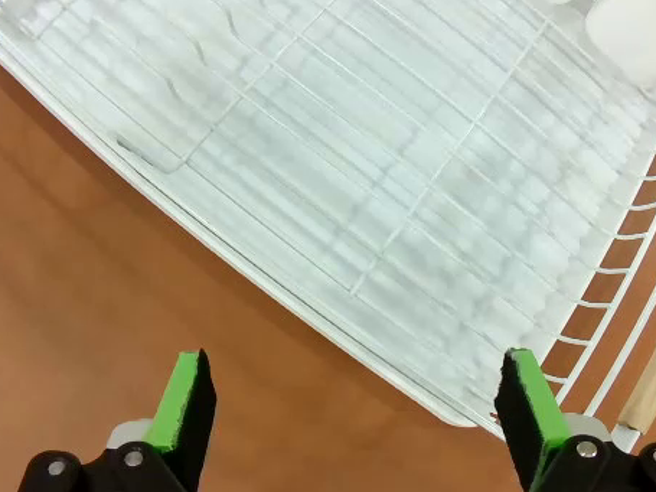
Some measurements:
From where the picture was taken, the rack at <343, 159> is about 11.8 in away.
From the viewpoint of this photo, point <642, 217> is 12.6 in away.
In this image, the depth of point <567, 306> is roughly 12.1 in.
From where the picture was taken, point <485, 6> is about 12.5 in away.
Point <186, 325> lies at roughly 11.2 in from the camera.
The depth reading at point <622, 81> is 12.8 in.
